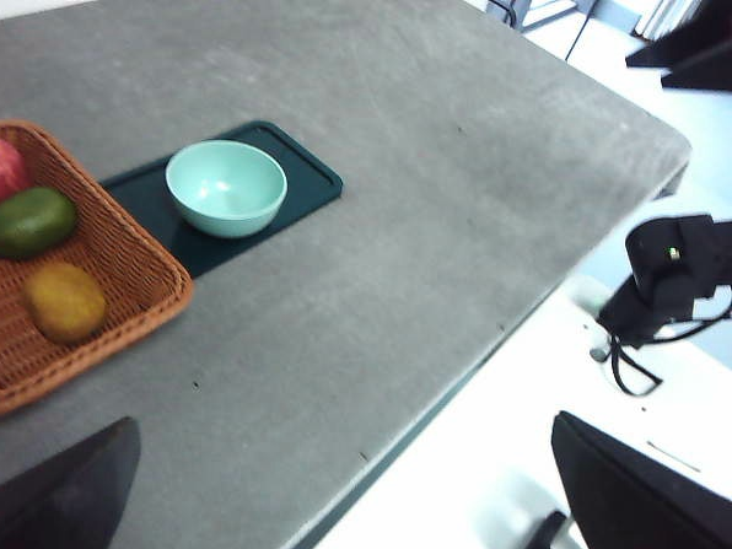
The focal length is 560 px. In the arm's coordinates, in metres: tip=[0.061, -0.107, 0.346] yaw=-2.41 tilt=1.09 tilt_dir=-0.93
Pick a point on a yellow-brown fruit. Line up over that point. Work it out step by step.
Yellow-brown fruit: pixel (66, 301)
Spot straight below the gripper: below the picture
Offset right in the picture: about -0.188 m
Offset up in the picture: about 0.236 m
Picture right, in the arm's axes = (cos(yaw), sin(yaw)) = (cos(-2.41), sin(-2.41)) = (-0.744, -0.668)
Picture up, in the arm's axes = (-sin(yaw), cos(yaw)) = (0.668, -0.744)
Move = offset right * picture right + offset up * picture up = -0.188 * (-0.744, -0.668) + 0.236 * (0.668, -0.744) = (0.298, -0.050) m
Goal = tip + move = (0.061, -0.107) + (0.298, -0.050) = (0.359, -0.157) m
Distance to move = sqrt(0.298^2 + (-0.050)^2) = 0.302 m
Lined up before the move (within 0.02 m)? 0.302 >= 0.02, so no
